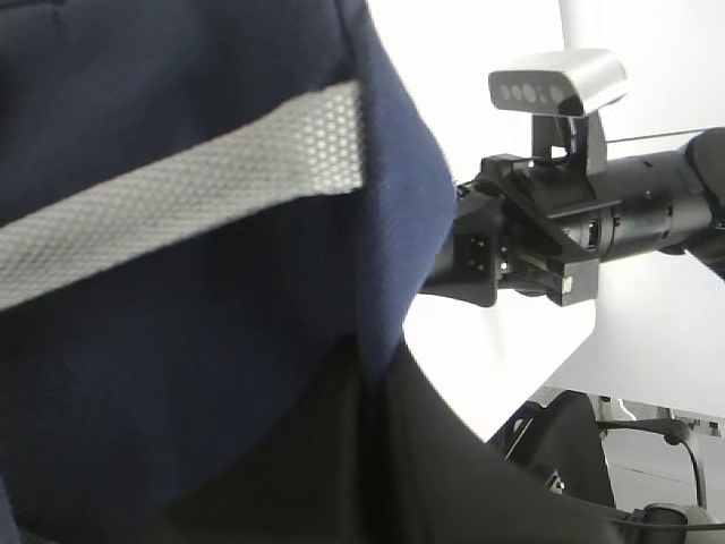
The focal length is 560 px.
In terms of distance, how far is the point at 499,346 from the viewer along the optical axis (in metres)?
0.614

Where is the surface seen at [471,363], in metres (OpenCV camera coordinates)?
(0.112, 0.113, 0.573)

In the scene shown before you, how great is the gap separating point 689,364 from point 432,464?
2.807 feet

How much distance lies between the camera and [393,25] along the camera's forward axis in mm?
485

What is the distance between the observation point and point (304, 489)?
0.063 meters

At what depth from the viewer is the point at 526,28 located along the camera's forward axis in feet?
2.191

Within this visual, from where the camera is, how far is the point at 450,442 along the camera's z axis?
3.04 inches

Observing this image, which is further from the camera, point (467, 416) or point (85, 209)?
point (467, 416)

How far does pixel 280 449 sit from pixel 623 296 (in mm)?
829

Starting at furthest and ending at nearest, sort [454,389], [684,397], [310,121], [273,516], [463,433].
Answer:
[684,397]
[454,389]
[310,121]
[463,433]
[273,516]

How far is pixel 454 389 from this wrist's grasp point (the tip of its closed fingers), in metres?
0.448

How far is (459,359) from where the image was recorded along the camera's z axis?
556 mm

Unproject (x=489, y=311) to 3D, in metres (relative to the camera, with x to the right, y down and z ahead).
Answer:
(0.137, 0.063, 0.601)

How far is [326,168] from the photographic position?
10.4cm

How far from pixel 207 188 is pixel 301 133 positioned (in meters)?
0.021

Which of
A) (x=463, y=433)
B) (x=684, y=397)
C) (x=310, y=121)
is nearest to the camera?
(x=463, y=433)

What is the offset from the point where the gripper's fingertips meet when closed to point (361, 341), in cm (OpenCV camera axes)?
(-0.2, -1.5, -1.4)

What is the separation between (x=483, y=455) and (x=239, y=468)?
32 millimetres

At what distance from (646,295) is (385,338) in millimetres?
790

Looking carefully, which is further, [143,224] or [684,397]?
[684,397]

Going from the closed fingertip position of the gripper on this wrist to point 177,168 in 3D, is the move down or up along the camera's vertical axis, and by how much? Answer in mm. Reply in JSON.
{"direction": "up", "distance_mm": 47}

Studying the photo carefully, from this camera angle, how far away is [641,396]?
2.766 ft

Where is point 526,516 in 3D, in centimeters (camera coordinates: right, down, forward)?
(1.7, 2.7, 5.8)

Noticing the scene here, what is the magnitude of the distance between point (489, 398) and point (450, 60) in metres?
0.350

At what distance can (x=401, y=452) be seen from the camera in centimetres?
7.5

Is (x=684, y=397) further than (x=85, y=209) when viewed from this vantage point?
Yes

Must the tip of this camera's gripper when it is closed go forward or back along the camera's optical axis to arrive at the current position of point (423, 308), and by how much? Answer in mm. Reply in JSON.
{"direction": "forward", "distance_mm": 394}
